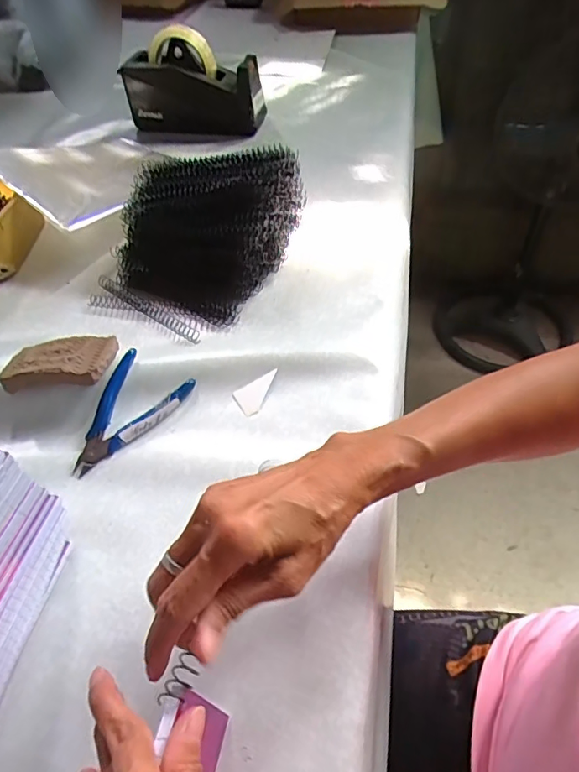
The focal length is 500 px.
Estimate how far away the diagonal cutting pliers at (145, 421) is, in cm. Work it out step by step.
Opposite edges: (136, 352), (73, 475)
Physical size across the line of sight ≈ 11.8 cm
Size in pixels = sqrt((136 - 73)^2 + (475 - 352)^2) = 138 px
Distance = focal length * physical size / size in pixels = 500 * 11.8 / 138 = 42.8 cm
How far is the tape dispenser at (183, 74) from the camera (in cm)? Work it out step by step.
Opposite edges: (119, 75), (260, 75)
Physical size across the line of sight ≈ 21.8 cm
Size in pixels = 260 - 119 = 141 px
Distance = focal length * physical size / size in pixels = 500 * 21.8 / 141 = 77.3 cm
